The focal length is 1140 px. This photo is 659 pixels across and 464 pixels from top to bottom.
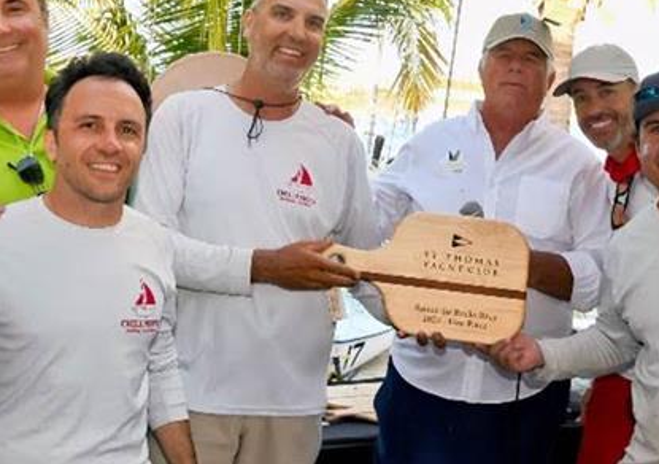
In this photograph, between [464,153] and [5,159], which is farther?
[464,153]

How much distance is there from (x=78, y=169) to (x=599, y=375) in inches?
58.5

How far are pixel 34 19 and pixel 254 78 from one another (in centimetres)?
55

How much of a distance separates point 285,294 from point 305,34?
66 cm

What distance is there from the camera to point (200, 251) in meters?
2.72

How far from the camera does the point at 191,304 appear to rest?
289 centimetres

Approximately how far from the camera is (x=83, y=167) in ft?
7.59

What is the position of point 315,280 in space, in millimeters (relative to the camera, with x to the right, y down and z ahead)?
(-34, 116, 2725)

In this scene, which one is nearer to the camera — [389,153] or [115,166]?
[115,166]

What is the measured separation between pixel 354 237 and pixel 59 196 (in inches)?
37.8

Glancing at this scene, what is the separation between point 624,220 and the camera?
130 inches

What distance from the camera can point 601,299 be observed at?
300cm

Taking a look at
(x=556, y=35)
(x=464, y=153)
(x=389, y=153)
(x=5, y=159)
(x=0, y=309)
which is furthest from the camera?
(x=389, y=153)

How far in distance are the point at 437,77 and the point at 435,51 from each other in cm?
68

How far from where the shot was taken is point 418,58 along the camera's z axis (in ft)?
40.6

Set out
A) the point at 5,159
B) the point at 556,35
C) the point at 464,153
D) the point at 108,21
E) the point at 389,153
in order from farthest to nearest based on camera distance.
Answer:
the point at 389,153 > the point at 556,35 > the point at 108,21 > the point at 464,153 > the point at 5,159

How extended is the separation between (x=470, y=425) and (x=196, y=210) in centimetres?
94

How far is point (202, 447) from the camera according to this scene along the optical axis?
9.36 feet

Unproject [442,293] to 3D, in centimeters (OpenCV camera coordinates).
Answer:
(28, 15, 277)

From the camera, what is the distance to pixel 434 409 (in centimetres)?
310

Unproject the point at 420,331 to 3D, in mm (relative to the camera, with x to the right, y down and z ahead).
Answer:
(220, 241, 2758)

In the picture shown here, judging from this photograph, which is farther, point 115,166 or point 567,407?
point 567,407

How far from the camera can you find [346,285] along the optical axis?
2773mm
